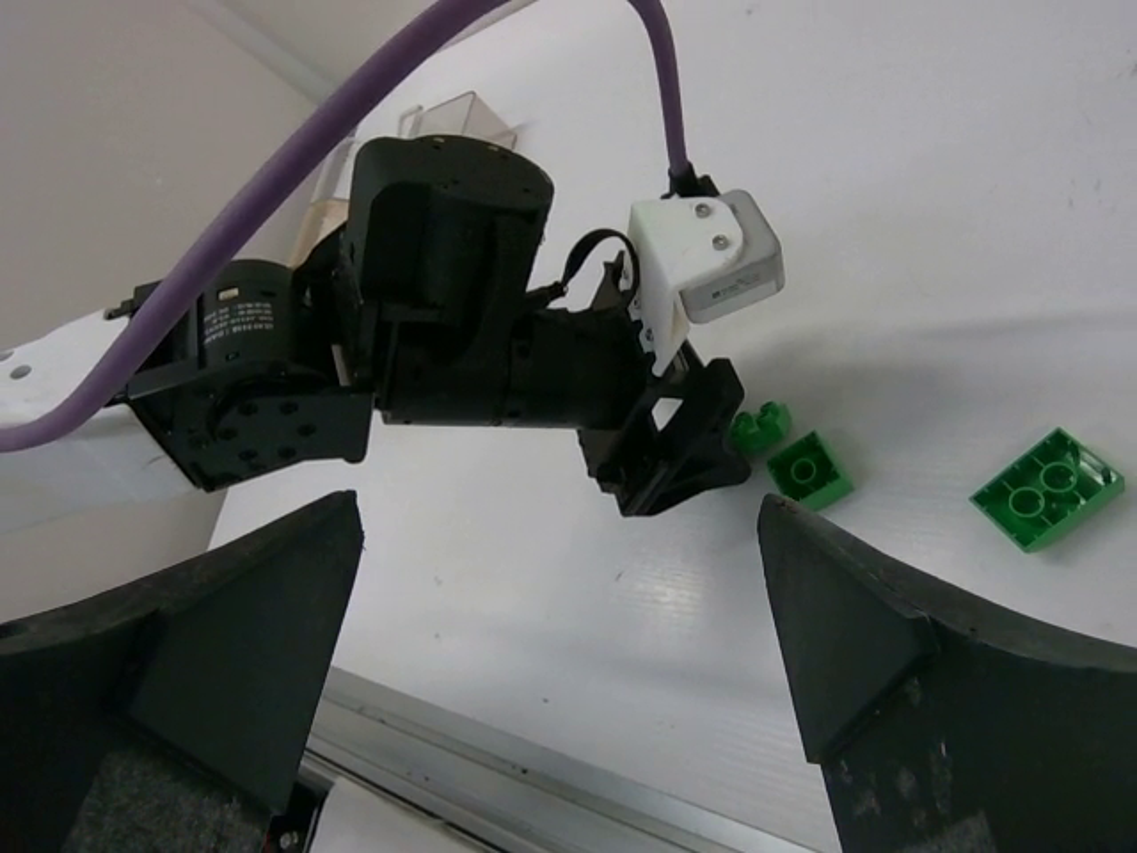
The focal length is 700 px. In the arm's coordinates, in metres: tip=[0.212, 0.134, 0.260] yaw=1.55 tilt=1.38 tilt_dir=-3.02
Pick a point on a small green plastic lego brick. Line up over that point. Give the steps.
Small green plastic lego brick: pixel (1056, 484)
Where the gripper would land: (896, 648)
Offset right in the picture ~ 0.081 m
Offset up in the picture ~ 0.058 m
Picture right, in the arm's axes = (cos(yaw), sin(yaw)) = (cos(1.55), sin(1.55)) = (0.021, 1.000)
Picture up, in the arm's axes = (-sin(yaw), cos(yaw)) = (-1.000, 0.021)
Move = offset right * picture right + offset up * picture up = 0.081 * (0.021, 1.000) + 0.058 * (-1.000, 0.021) = (-0.056, 0.082) m
New position = tip + move = (0.212, 0.134) + (-0.056, 0.082) = (0.156, 0.216) m
Distance to move = sqrt((-0.056)**2 + 0.082**2) = 0.099 m
Lined up before moving (within 0.02 m)? 0.099 >= 0.02, so no
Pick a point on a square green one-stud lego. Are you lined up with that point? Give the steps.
Square green one-stud lego: pixel (807, 471)
Where the gripper would land: (896, 648)
Offset right in the picture ~ -0.024 m
Offset up in the picture ~ 0.089 m
Picture right, in the arm's axes = (cos(yaw), sin(yaw)) = (cos(1.55), sin(1.55)) = (0.021, 1.000)
Picture up, in the arm's axes = (-sin(yaw), cos(yaw)) = (-1.000, 0.021)
Move = offset right * picture right + offset up * picture up = -0.024 * (0.021, 1.000) + 0.089 * (-1.000, 0.021) = (-0.090, -0.022) m
New position = tip + move = (0.212, 0.134) + (-0.090, -0.022) = (0.122, 0.112) m
Distance to move = sqrt((-0.090)**2 + (-0.022)**2) = 0.093 m
Lined up (within 0.02 m)? 0.093 >= 0.02, so no
